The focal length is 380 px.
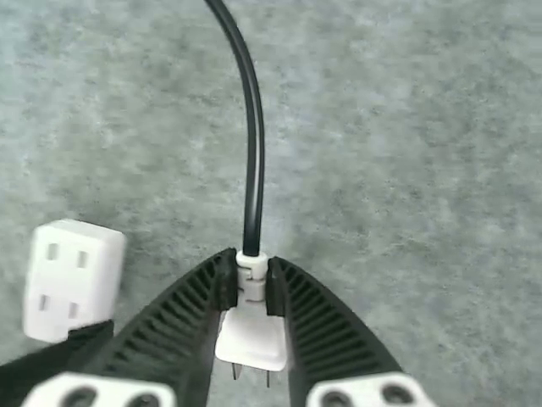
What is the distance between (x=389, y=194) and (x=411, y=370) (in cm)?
8.0

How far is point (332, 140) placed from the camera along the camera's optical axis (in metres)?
0.172

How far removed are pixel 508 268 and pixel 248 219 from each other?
0.419ft

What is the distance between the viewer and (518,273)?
0.564 feet

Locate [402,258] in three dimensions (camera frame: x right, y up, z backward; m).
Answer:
(0.055, -0.024, -0.172)

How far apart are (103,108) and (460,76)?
0.161 m

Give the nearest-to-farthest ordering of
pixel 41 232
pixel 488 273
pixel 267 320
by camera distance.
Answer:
1. pixel 267 320
2. pixel 41 232
3. pixel 488 273

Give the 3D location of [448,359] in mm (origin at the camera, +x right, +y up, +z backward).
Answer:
(76, -70, -173)

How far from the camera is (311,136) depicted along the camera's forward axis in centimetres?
17.2

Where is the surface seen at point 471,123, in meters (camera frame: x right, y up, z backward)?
(0.086, 0.036, -0.173)

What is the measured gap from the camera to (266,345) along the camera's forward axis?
130 mm

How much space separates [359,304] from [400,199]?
0.167 ft

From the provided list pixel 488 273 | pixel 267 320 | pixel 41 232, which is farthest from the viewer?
pixel 488 273

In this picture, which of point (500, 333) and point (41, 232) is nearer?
point (41, 232)

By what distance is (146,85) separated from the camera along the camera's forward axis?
6.78 inches

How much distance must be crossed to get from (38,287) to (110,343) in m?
0.090

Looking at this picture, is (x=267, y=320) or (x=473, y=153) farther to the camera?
(x=473, y=153)

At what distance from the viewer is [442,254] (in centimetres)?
17.2

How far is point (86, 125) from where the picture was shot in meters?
0.172

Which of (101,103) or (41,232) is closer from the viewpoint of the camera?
(41,232)

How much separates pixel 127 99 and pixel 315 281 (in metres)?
0.121

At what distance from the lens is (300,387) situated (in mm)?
81

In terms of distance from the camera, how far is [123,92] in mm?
172
